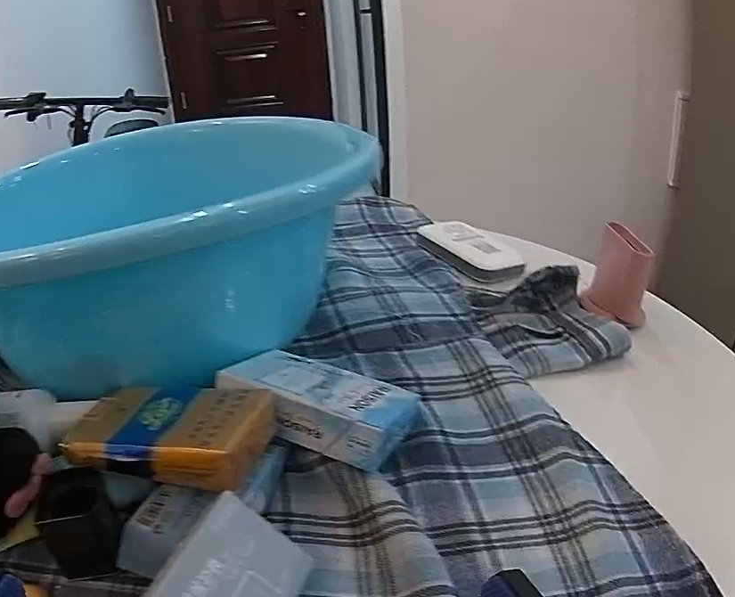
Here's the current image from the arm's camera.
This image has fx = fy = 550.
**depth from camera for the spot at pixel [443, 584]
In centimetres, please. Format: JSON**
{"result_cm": 18.3}

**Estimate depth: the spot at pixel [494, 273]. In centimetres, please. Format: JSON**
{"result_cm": 43.3}

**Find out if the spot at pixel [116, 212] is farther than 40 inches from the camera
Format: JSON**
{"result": false}

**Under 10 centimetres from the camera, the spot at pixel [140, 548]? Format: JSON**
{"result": false}

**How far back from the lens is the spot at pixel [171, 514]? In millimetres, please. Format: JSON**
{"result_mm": 198}

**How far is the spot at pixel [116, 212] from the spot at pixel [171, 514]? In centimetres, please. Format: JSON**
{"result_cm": 30.9}

